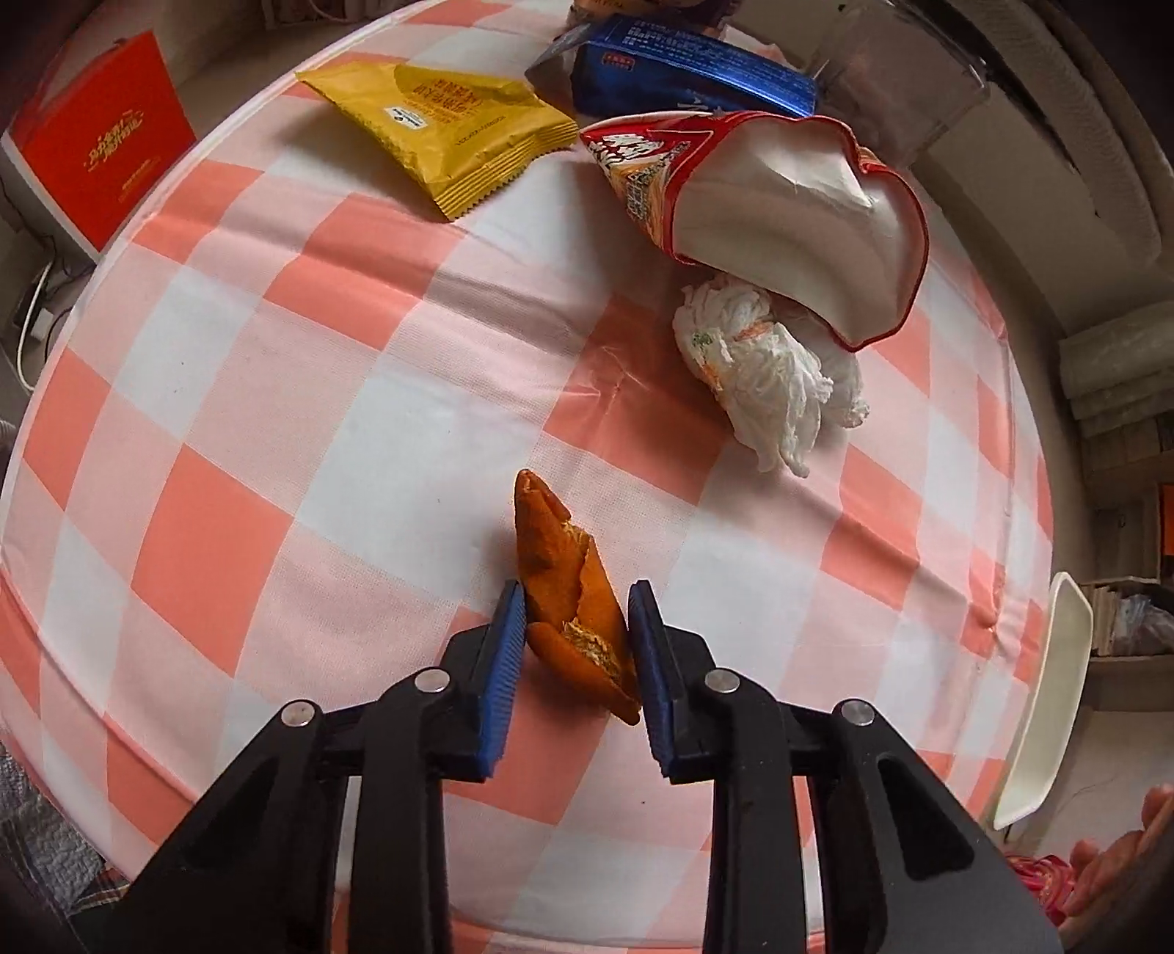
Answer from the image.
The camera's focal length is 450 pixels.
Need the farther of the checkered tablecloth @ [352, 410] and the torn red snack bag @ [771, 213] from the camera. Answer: The checkered tablecloth
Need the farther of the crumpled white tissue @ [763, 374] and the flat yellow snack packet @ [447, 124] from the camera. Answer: The flat yellow snack packet
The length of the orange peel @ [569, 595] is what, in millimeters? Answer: 57 mm
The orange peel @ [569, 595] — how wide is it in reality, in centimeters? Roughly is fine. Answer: 2 cm
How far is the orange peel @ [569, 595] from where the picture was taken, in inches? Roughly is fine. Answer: 4 in
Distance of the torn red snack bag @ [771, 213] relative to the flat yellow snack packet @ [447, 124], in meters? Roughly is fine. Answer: 0.14 m
